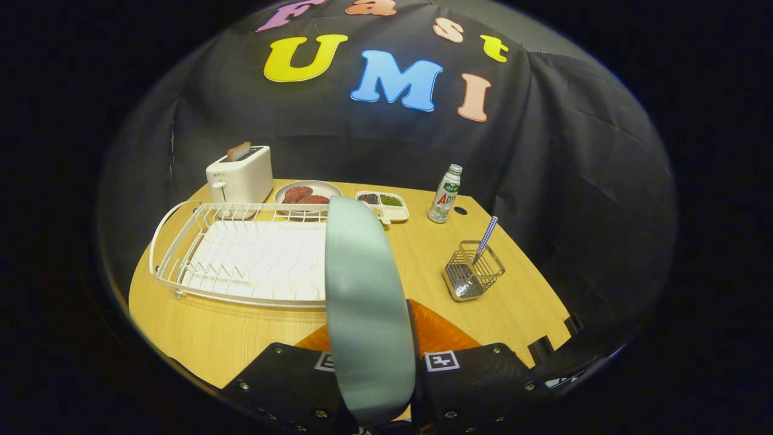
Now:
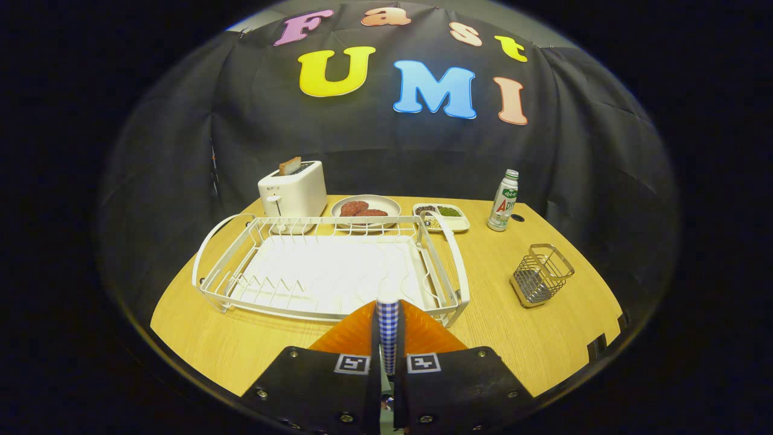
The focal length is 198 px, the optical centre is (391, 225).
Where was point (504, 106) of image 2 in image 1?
[465, 101]
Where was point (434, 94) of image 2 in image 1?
[395, 85]
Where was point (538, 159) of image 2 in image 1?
[491, 156]
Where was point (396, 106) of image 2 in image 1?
[353, 94]
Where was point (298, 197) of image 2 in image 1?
[242, 184]
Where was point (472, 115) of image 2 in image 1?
[430, 107]
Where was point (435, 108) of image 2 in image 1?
[392, 98]
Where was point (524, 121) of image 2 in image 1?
[484, 118]
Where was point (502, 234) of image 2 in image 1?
[442, 226]
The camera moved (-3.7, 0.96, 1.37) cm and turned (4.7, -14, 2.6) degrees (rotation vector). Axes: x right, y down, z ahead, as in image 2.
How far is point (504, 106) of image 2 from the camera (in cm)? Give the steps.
Match in image 1: (465, 101)
Lens distortion: too large to triangulate
Depth by eye ≈ 63.7 cm
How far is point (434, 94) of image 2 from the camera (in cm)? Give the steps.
Match in image 1: (395, 85)
Lens distortion: too large to triangulate
Depth by eye ≈ 61.9 cm
